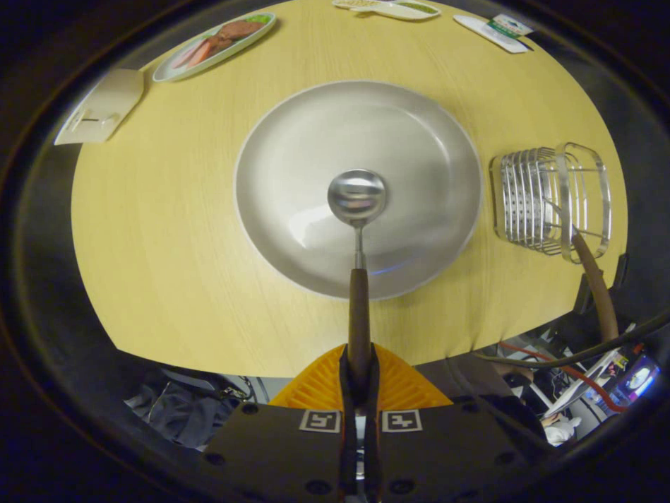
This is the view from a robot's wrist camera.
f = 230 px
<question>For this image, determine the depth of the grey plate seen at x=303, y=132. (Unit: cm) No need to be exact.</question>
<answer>around 18 centimeters</answer>
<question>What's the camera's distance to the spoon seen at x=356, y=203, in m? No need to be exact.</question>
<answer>around 0.19 meters</answer>
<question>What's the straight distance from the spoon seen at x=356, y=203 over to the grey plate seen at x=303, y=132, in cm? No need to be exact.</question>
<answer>around 9 centimeters</answer>
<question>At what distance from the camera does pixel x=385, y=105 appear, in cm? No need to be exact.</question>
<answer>around 17 centimeters</answer>
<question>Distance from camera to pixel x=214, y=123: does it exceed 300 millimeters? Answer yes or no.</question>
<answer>no</answer>
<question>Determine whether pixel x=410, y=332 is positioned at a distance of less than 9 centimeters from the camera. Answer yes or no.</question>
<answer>no</answer>
